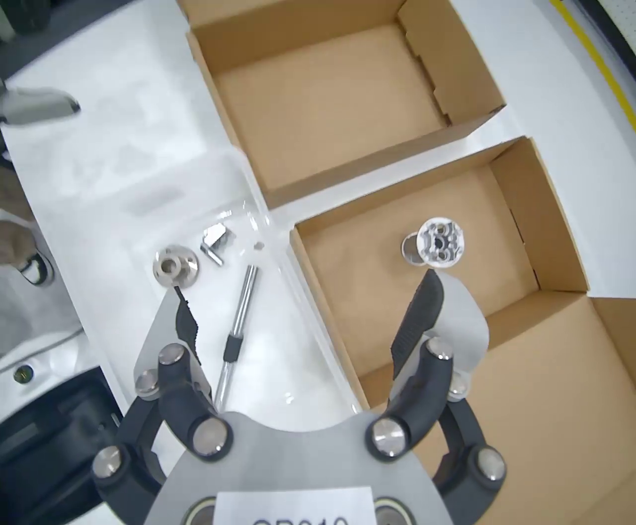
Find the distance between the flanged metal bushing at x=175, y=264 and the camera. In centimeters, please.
approx. 29.9 centimeters
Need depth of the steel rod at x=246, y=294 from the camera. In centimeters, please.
approx. 30.3 centimeters
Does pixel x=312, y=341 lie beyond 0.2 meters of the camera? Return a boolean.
true
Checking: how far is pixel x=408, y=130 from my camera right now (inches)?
approx. 13.3 inches
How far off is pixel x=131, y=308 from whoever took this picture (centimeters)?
approx. 29.7 centimeters
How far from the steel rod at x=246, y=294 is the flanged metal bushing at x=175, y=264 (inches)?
approx. 3.8 inches
